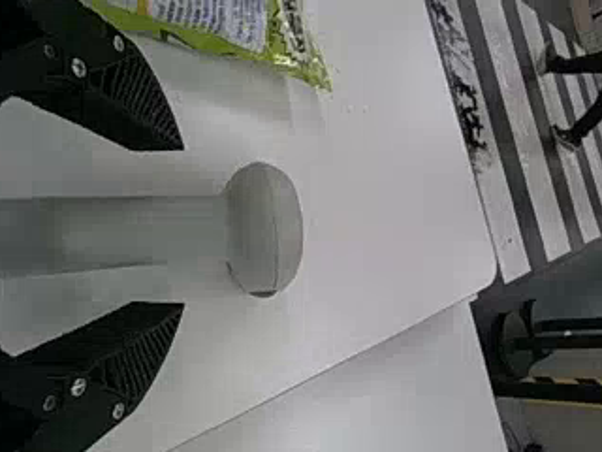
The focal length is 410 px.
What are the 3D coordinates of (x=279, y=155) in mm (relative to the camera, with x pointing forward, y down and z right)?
(298, -51, -16)

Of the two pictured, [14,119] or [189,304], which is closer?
[14,119]

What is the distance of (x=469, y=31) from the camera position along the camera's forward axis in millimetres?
2616

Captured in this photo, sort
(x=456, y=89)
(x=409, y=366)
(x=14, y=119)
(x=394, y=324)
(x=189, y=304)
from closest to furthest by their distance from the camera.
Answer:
1. (x=14, y=119)
2. (x=189, y=304)
3. (x=394, y=324)
4. (x=409, y=366)
5. (x=456, y=89)

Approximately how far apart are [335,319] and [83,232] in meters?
0.179

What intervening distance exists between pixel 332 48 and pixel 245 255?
240 millimetres

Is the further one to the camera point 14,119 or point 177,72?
point 177,72

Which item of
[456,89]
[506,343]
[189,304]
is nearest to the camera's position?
[189,304]

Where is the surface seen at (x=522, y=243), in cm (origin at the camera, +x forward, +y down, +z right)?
(242.0, 10.9, 134.1)

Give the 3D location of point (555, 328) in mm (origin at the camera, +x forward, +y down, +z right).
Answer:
(2216, 574, 1423)

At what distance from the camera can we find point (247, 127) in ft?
0.935

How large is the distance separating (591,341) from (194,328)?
81.79 inches

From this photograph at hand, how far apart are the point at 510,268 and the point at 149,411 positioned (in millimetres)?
2394

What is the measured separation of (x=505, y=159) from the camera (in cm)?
254.4

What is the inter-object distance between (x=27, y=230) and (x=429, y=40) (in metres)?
0.475

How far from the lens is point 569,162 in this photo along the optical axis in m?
3.466

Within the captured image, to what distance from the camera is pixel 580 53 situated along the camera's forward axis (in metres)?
4.868

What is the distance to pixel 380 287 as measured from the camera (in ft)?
1.112

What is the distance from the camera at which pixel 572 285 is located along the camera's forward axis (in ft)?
9.390

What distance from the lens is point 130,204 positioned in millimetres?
200

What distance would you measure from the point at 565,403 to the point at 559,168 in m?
2.130

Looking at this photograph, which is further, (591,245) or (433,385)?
(591,245)

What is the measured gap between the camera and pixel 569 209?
317.4 centimetres
